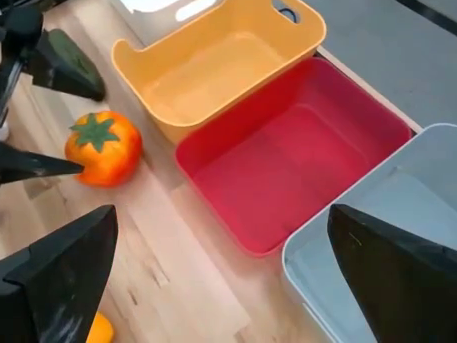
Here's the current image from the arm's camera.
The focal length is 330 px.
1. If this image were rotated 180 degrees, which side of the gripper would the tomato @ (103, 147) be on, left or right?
right
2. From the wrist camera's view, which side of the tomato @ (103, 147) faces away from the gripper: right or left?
left
